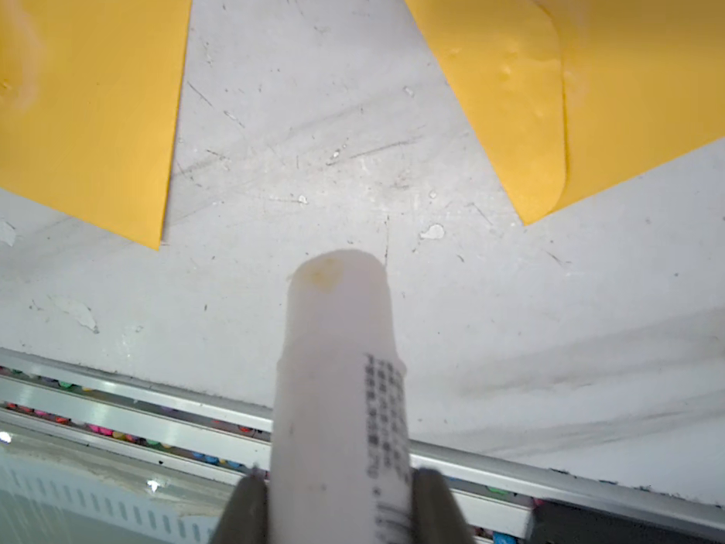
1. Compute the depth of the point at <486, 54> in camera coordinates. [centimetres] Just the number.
16.9
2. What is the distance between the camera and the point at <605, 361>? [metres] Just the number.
0.222
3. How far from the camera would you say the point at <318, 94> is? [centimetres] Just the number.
18.8
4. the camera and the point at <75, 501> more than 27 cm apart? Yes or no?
Yes
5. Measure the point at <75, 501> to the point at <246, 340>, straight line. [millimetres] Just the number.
217
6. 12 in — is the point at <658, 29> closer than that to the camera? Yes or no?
Yes
